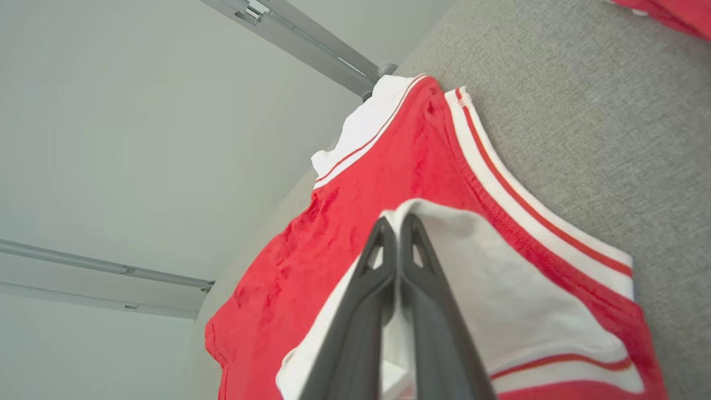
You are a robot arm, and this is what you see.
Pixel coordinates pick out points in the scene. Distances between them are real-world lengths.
Calculate the distance from pixel <440, 111> to pixel <288, 52>. Use a full sentence.
Answer: A straight line from pixel <440, 111> to pixel <288, 52> would be 450 millimetres long.
How much is the distance from pixel <684, 68> to pixel <598, 110>? Use a full sentence.
Answer: Between pixel <684, 68> and pixel <598, 110>, the distance is 38 millimetres.
In terms of depth, which comes first from the camera: pixel <440, 111> or pixel <684, 68>? Use a full sentence.
Answer: Checking pixel <440, 111> against pixel <684, 68>, the one with less depth is pixel <684, 68>.
How far is pixel <407, 136> from where the picture was taken? Use a full sentence.
Answer: Looking through the camera, pixel <407, 136> is about 266 millimetres away.
Is pixel <598, 110> nearer to the point the photo was taken from than pixel <300, 210>? (Y/N)
Answer: Y
I want to know how far pixel <621, 114> is from the camera. Use a full sentence.
Answer: Pixel <621, 114> is at a depth of 150 millimetres.
